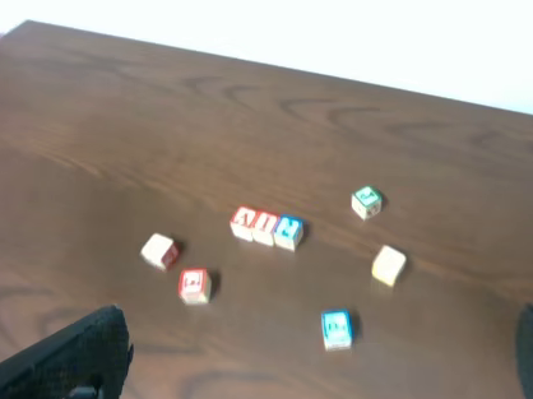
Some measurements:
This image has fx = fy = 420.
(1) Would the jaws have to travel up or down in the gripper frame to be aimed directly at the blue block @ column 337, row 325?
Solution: down
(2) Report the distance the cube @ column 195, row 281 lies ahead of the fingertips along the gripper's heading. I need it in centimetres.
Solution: 33.4
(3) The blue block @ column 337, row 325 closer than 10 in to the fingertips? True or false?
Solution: False.
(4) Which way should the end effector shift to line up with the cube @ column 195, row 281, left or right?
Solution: left
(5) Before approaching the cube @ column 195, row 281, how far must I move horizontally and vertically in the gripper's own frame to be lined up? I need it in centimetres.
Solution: left: 14.7, down: 24.3
